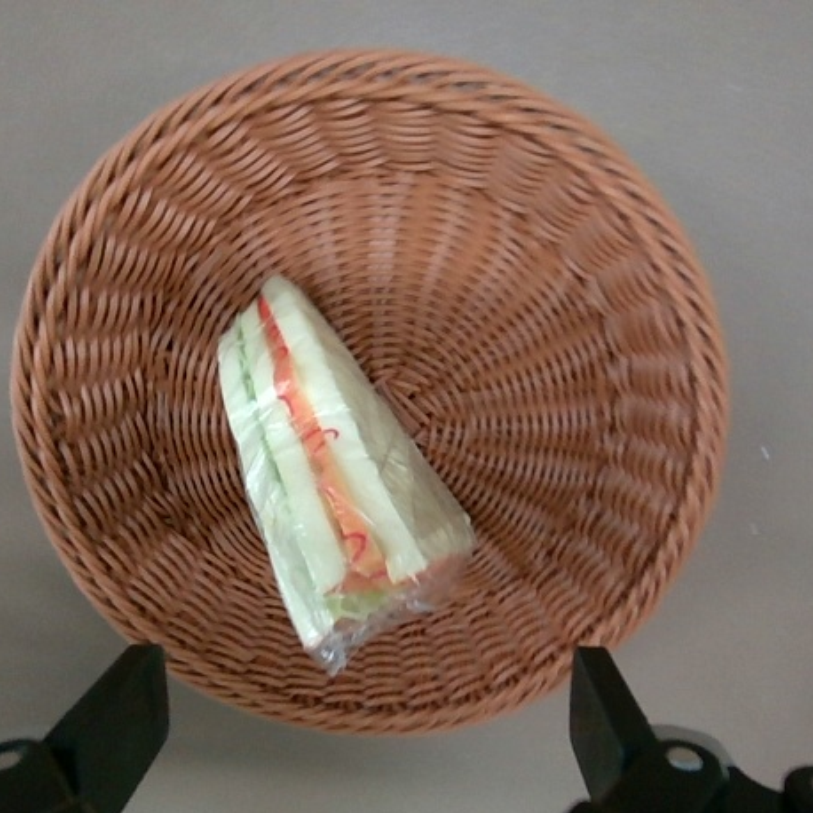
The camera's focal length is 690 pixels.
The basket @ (563, 268) or the sandwich: which is more compact in the real world?
sandwich

Assuming the basket @ (563, 268) stays put, should the sandwich be carried down or up in the picture to reach it?
up

From the camera's view, does the basket @ (563, 268) sit to the right or to the left of the sandwich?
right

